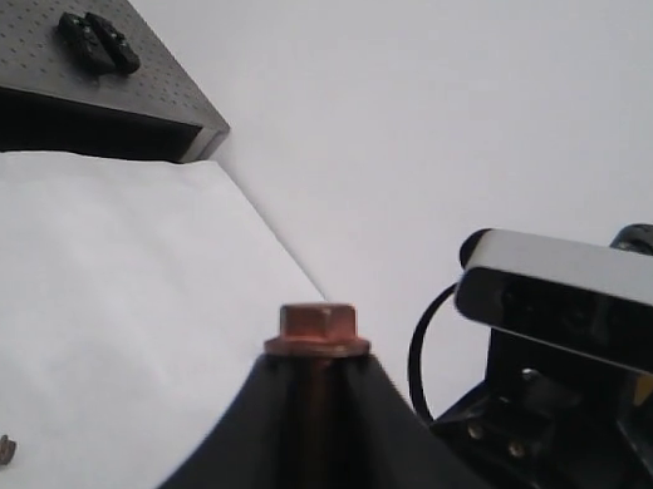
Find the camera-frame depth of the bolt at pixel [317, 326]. 11 cm
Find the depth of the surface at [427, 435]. 9 cm
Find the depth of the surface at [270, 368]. 11 cm
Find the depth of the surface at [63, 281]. 57 cm
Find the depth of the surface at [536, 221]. 79 cm
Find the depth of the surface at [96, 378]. 52 cm
